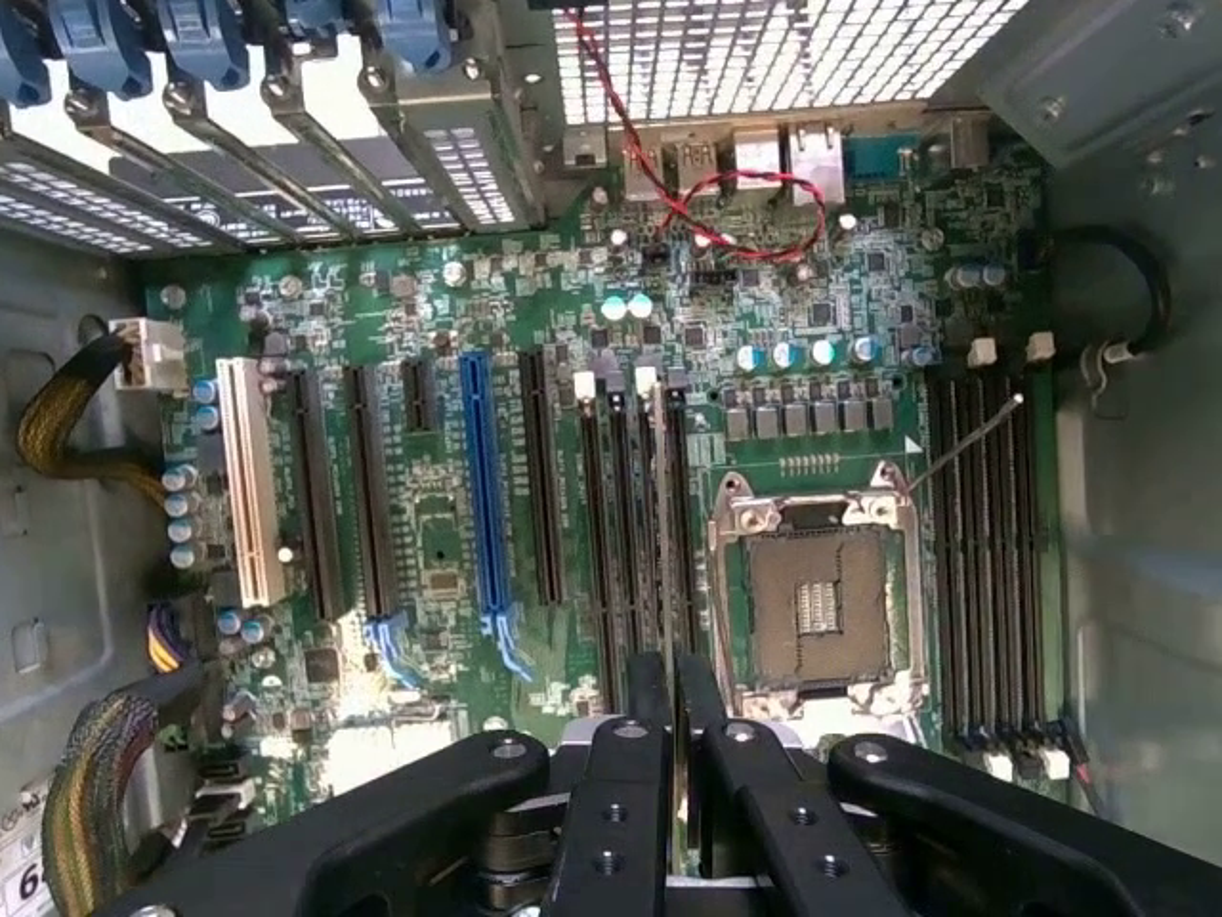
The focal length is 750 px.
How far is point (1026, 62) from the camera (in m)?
0.191
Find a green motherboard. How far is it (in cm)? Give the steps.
Location: (461, 390)
Edge pixels: (193, 535), (1051, 438)
Span in pixels = √((1051 − 193)² + (535 − 438)²) = 863 px
Real span ≈ 31.6 cm
Distance from the camera = focal length × real span / span in pixels = 750 × 31.6 / 863 = 27.5 cm
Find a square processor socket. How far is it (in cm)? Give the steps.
Location: (816, 581)
Edge pixels: (815, 531), (823, 684)
Span in pixels = √((823 − 815)² + (684 − 531)²) = 153 px
Real span ≈ 5.7 cm
Distance from the camera = focal length × real span / span in pixels = 750 × 5.7 / 153 = 27.9 cm
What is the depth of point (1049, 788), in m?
0.281
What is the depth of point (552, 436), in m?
0.271
